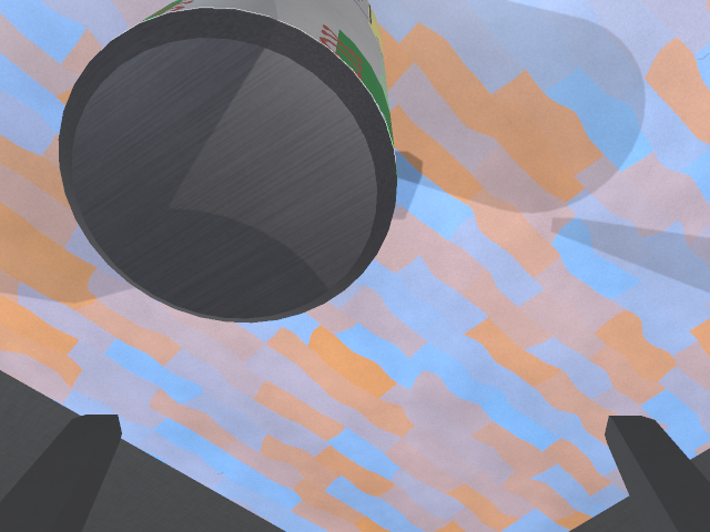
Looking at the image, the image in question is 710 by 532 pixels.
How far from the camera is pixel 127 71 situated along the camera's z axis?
11.1cm

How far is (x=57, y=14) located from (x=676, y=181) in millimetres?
237

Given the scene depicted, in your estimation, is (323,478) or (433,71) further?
(323,478)

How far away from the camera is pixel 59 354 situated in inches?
11.75

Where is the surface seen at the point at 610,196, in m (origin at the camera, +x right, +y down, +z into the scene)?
(0.102, -0.028, 0.255)

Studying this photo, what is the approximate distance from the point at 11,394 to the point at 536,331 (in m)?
1.55

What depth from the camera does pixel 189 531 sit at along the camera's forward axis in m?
1.78

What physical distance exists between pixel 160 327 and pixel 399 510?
16.7 cm

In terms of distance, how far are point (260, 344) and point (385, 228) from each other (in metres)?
0.18

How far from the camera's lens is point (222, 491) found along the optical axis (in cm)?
34.6

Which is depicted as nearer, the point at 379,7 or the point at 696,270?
the point at 379,7

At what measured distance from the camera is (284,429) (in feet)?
1.05

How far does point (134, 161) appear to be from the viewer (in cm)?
11.9

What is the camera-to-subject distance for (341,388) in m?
0.31

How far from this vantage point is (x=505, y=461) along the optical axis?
33.2 centimetres

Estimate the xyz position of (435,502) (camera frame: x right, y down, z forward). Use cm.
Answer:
(4.4, 12.9, 34.9)

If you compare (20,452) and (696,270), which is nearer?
(696,270)

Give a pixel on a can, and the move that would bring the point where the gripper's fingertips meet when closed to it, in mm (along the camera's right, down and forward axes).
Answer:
[235, 154], offset (-23, -47, 10)
